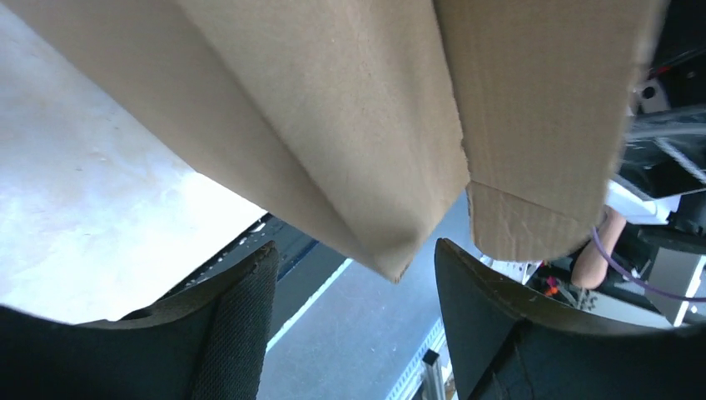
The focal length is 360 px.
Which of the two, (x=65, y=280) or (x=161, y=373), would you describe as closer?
(x=161, y=373)

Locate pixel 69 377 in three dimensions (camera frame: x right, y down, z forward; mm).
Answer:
(-37, 23, 45)

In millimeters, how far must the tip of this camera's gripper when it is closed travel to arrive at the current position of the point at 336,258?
265

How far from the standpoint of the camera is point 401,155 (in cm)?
12.3

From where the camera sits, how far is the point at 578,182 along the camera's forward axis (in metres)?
0.126

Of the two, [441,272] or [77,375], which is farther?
[441,272]

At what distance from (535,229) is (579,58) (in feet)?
0.278

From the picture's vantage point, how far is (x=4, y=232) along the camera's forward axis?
18.7cm

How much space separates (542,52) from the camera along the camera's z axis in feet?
0.317

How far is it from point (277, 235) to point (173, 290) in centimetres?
9.9

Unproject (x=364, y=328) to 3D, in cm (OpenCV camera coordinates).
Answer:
(0.8, 18.1, 50.6)

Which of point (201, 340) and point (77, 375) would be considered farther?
point (201, 340)

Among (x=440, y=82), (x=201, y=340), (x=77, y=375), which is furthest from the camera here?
(x=440, y=82)

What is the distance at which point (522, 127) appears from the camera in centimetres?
12.1

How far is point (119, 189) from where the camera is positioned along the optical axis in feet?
0.733

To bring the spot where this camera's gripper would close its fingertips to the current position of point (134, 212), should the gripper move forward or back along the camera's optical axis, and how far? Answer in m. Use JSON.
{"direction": "forward", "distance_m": 0.085}

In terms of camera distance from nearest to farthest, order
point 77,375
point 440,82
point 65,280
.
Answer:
point 77,375
point 440,82
point 65,280

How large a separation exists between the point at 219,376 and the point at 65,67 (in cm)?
19.5

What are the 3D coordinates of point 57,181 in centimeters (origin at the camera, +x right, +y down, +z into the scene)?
(-16.8, -1.0, 19.8)

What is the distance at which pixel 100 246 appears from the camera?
8.79 inches

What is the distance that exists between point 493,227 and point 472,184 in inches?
1.09

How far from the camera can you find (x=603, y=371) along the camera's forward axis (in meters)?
0.052

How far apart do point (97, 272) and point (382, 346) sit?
43.7 centimetres

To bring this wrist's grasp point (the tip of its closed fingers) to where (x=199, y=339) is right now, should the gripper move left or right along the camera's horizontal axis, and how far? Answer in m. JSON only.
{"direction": "left", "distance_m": 0.033}

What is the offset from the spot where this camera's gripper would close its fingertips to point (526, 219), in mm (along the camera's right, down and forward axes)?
(73, -11, 8)

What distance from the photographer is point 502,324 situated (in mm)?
79
